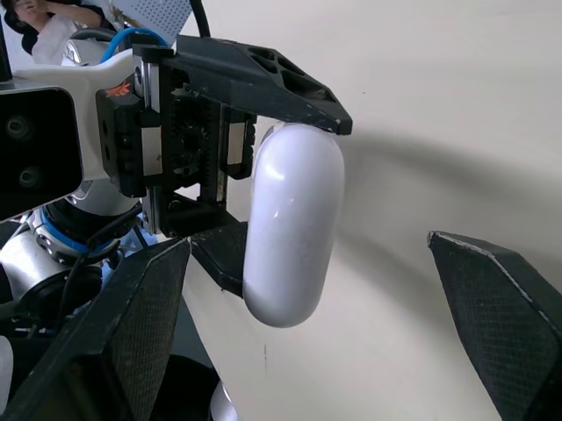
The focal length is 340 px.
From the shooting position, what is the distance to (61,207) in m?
0.26

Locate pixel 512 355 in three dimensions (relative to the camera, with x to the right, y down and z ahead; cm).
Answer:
(4.5, 2.8, 6.6)

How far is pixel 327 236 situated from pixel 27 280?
0.956ft

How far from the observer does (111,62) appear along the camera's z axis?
0.15 meters

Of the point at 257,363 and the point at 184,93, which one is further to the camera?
the point at 257,363

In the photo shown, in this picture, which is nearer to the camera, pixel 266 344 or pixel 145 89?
pixel 145 89

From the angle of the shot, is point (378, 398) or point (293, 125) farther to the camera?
point (378, 398)

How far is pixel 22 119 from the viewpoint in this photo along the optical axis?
0.394ft

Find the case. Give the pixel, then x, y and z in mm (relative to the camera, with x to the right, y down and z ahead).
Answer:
(291, 228), at (2, 4, 80)

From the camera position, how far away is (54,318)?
28.1cm

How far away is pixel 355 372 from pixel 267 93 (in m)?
0.16

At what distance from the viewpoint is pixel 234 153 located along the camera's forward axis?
151 mm

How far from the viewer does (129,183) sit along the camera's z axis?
5.18 inches

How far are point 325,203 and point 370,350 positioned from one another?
0.442ft

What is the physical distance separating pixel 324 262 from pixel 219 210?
3.15 inches

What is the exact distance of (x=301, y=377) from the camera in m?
0.21

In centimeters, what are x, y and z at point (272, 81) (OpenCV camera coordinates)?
(-0.2, -3.3, 8.5)

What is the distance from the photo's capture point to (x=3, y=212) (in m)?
0.12
